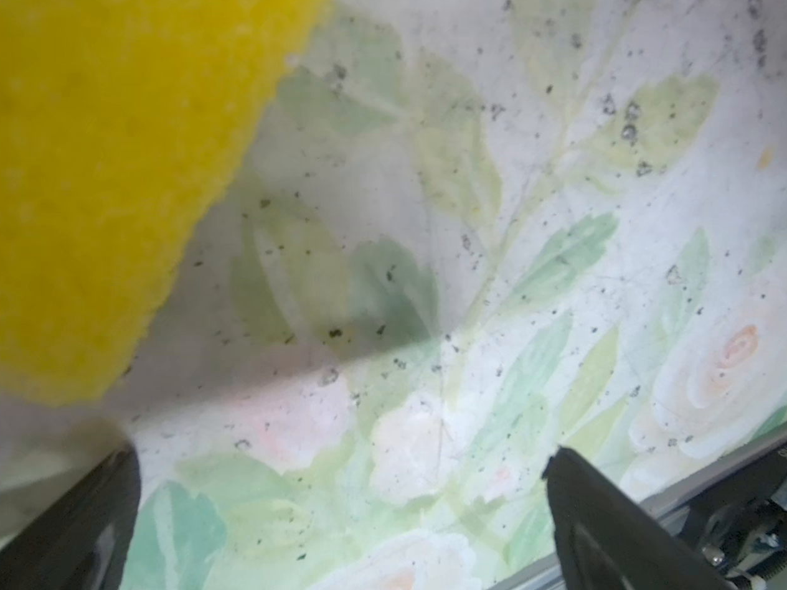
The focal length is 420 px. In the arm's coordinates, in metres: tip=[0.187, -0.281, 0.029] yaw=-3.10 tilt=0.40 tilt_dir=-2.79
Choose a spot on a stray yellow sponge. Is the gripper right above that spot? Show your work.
Stray yellow sponge: pixel (30, 42)
Where the gripper would land: (312, 415)
Offset right in the image ~ -0.044 m
Offset up in the image ~ 0.084 m
Image right, in the arm's axes = (cos(yaw), sin(yaw)) = (cos(-3.10), sin(-3.10)) = (-0.999, -0.042)
Image up, in the arm's axes = (-sin(yaw), cos(yaw)) = (0.042, -0.999)
Move = offset right * image right + offset up * image up = -0.044 * (-0.999, -0.042) + 0.084 * (0.042, -0.999) = (0.047, -0.082) m
New position = tip + move = (0.187, -0.281) + (0.047, -0.082) = (0.234, -0.363) m
Distance to move = sqrt(0.047**2 + (-0.082)**2) = 0.095 m
Lined up (within 0.02 m)? 0.095 >= 0.02, so no
